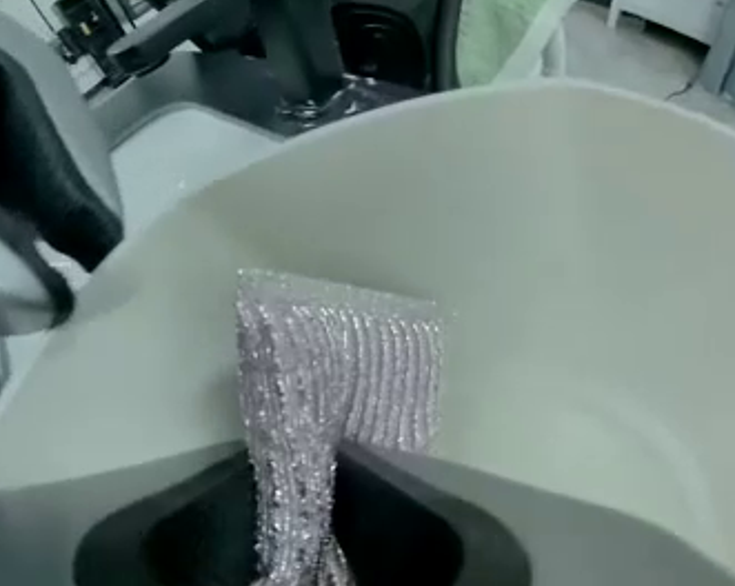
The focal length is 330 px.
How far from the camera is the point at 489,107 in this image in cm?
8.6

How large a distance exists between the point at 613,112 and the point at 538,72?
68.7cm

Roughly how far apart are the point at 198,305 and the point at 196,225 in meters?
0.024

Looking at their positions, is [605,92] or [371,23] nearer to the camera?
[605,92]

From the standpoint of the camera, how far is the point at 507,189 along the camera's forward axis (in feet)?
0.325

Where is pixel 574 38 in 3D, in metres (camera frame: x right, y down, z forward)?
(1.256, -1.443, 1.537)

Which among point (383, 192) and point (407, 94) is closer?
point (383, 192)

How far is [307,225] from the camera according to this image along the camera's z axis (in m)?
0.097

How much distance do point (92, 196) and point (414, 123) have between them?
93mm

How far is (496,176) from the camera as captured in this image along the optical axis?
3.81 inches

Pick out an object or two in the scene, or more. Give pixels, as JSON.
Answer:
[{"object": "silver mesh scrubber", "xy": [327, 387]}]

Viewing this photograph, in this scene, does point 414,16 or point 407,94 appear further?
point 414,16

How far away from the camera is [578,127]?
86mm

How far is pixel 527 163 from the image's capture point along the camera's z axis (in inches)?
3.72

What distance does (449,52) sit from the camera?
44.9 centimetres

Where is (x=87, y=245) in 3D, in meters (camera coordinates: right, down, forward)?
(-0.080, -0.013, 0.076)

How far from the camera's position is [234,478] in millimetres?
73

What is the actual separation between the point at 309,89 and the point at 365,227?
7.60 inches
